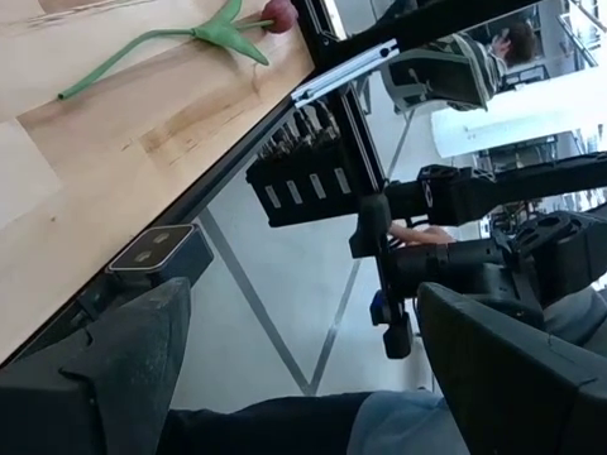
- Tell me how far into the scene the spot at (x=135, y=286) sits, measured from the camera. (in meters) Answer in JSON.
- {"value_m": 0.220}
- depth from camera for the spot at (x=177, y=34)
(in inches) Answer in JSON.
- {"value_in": 13.0}
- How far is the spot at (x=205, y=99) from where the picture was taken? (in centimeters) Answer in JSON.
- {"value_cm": 35.1}
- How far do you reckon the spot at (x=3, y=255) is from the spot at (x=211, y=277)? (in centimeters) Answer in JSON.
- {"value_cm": 140.4}
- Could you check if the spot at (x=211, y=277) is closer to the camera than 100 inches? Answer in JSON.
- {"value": true}
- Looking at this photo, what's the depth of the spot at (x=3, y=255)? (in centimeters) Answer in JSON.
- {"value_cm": 19.1}
